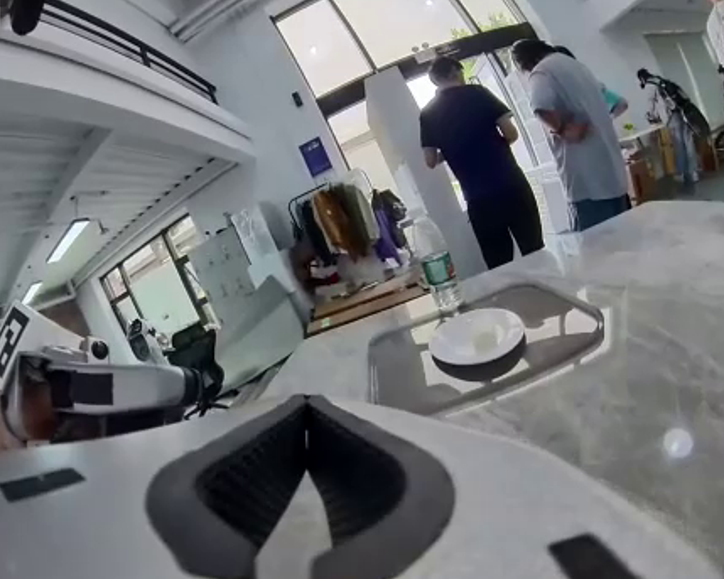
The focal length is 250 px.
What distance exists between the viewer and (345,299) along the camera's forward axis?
2.868 m

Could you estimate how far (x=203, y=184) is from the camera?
118.51 inches

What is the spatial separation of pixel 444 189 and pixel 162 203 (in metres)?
3.961

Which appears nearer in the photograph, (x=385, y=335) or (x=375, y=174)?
(x=385, y=335)

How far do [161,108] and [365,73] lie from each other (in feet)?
8.894

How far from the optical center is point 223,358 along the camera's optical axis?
293.3cm

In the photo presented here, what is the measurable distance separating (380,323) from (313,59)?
156.35 inches

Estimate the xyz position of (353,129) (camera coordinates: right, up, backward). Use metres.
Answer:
(-0.044, 2.193, -3.137)

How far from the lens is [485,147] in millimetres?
1191

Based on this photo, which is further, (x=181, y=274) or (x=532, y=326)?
(x=181, y=274)

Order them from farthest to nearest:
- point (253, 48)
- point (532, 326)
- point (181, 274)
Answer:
point (181, 274) > point (253, 48) > point (532, 326)

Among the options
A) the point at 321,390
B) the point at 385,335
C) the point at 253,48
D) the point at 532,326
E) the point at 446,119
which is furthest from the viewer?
the point at 253,48

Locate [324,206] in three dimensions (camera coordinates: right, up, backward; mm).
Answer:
(-395, 922, -2718)

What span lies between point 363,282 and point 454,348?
2671mm

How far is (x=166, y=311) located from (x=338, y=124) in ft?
14.600

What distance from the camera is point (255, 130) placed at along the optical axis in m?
2.850

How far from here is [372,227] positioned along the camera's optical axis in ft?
9.258

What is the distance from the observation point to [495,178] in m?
1.249

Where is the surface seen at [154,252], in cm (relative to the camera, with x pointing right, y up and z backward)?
(-374.7, 64.2, -363.6)

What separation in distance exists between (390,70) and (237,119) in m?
2.129

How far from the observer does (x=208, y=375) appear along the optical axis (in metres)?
2.100

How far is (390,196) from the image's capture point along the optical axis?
2821mm

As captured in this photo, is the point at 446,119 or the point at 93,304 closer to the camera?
the point at 446,119
